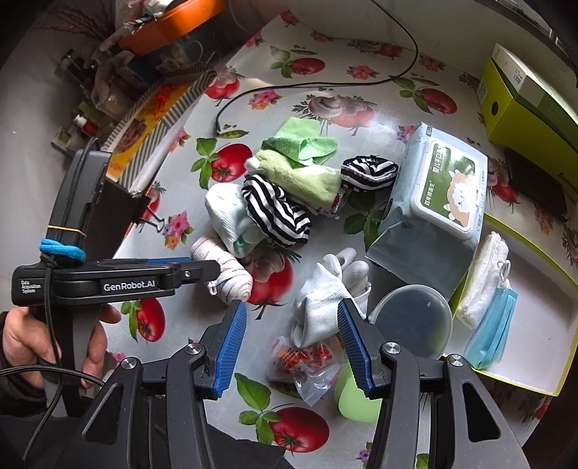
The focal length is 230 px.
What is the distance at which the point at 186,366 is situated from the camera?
6.5cm

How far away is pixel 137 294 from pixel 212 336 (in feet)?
0.215

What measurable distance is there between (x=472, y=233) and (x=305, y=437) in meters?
0.267

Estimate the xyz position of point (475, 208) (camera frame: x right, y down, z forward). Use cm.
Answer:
(16.5, -2.5, 14.9)

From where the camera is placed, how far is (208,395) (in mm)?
60

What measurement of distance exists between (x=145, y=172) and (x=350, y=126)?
0.377 m

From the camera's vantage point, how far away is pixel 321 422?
0.178m

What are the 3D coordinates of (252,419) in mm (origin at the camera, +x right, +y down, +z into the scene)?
(-43, 212, 194)

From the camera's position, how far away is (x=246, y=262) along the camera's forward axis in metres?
0.253

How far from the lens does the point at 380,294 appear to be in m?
0.210

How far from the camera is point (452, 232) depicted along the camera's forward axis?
0.150 metres

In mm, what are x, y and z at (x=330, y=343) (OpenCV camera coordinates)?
(38, 101, 191)

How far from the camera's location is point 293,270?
23.8cm

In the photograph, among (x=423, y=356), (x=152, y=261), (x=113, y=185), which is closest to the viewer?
(x=423, y=356)

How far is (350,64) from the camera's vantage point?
1.076 ft

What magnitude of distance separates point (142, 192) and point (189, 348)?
0.402 metres

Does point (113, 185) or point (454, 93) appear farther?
point (113, 185)

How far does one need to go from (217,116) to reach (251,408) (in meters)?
0.431

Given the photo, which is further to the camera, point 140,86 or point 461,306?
point 140,86

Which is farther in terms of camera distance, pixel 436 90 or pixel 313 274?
pixel 436 90

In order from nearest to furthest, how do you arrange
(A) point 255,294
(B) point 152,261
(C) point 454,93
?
(B) point 152,261, (A) point 255,294, (C) point 454,93

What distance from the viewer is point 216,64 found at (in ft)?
1.447

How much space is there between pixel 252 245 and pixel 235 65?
0.354 meters
